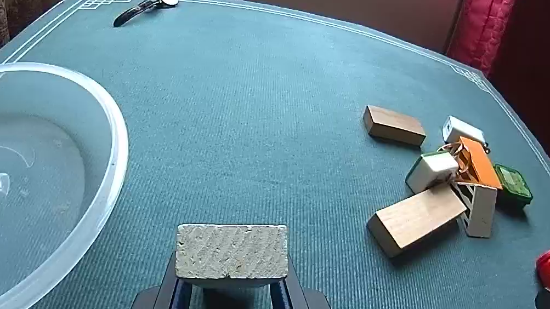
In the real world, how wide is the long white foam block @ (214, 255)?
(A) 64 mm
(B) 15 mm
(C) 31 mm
(B)
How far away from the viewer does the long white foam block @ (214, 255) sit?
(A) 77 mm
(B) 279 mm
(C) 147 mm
(A)
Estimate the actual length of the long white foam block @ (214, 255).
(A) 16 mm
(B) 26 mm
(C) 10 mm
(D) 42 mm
(B)
